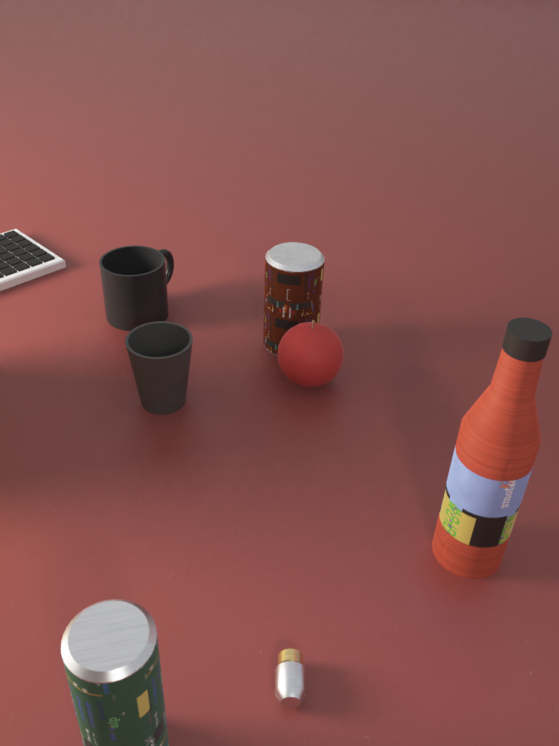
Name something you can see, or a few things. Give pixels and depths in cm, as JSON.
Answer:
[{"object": "cup", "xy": [160, 373], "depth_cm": 73.1}, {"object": "can", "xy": [290, 290], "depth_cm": 80.4}]

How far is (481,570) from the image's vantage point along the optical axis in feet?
2.005

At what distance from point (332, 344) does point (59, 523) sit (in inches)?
13.02

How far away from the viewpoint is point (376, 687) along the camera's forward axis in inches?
21.09

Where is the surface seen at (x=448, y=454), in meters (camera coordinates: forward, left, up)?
(0.740, -0.170, -0.082)

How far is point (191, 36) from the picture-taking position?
215.9cm

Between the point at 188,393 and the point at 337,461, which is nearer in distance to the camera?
the point at 337,461

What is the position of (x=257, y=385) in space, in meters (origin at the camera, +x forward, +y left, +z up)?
(0.820, 0.025, -0.014)

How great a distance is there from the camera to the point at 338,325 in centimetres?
92.6

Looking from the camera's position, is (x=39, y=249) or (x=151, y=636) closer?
(x=151, y=636)

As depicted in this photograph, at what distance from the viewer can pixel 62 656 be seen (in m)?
0.404

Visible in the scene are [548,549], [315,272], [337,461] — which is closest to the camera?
[548,549]

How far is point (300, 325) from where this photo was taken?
2.634 feet

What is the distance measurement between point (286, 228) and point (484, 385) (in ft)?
1.478

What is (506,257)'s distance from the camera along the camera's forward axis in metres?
1.092

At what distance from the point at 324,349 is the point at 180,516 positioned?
23.9 centimetres

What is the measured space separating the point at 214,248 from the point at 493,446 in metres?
0.648

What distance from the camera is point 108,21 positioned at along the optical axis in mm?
2274
